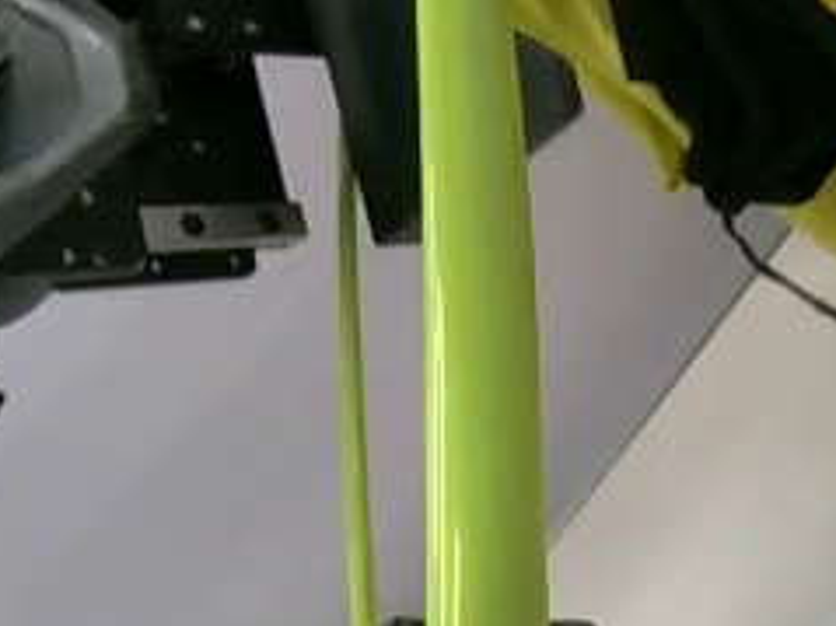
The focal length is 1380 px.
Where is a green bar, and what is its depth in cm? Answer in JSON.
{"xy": [477, 309], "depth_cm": 13.1}
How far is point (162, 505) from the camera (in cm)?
85.0
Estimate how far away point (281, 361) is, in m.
0.847
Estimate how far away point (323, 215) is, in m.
0.821
